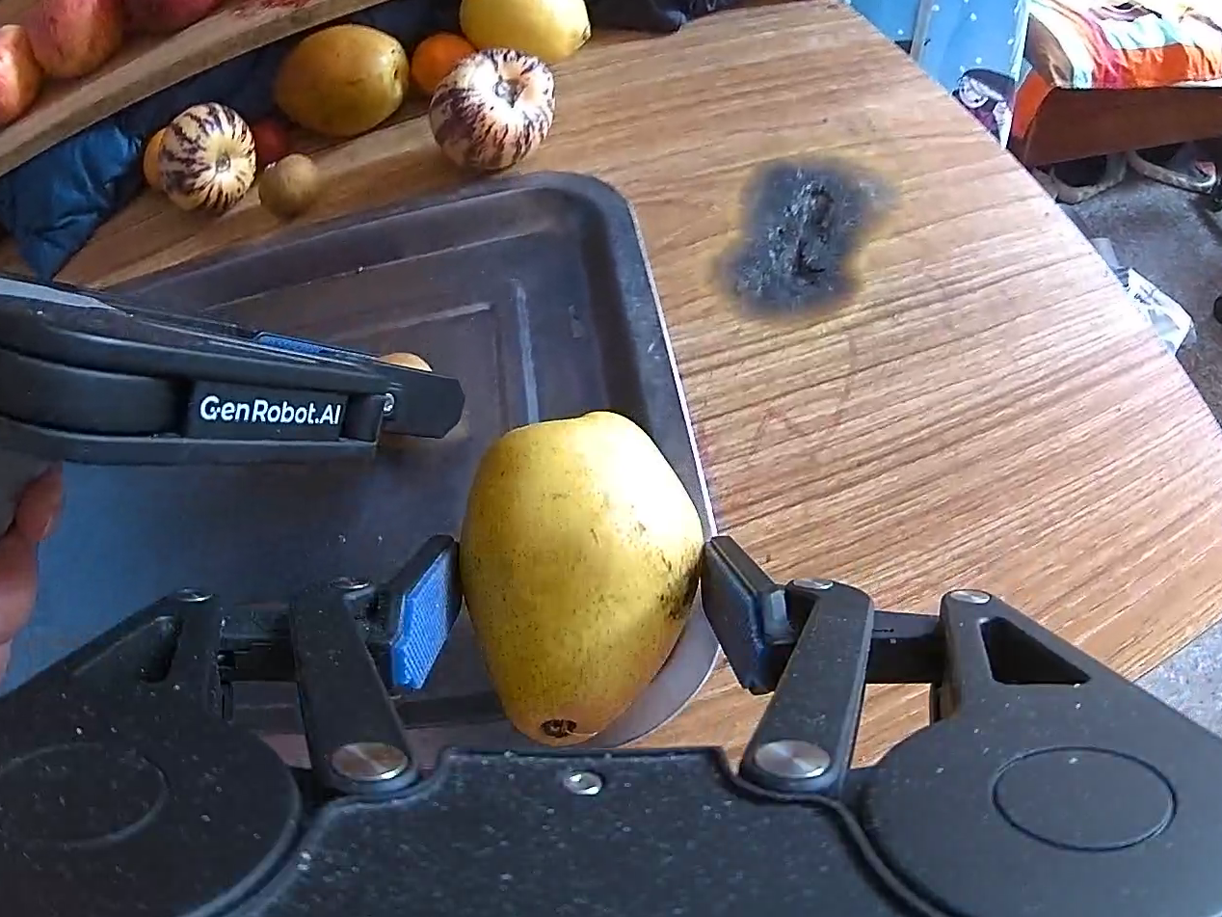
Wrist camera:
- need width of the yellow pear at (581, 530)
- 0.047 meters
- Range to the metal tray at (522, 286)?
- 0.257 meters
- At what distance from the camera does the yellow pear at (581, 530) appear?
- 0.127 meters
